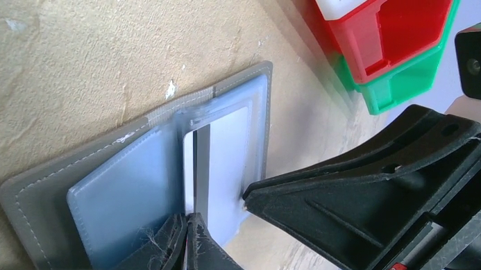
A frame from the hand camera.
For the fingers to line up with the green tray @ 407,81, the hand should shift 248 mm right.
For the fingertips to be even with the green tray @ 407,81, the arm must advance 228 mm.
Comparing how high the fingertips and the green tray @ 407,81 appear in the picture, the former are lower.
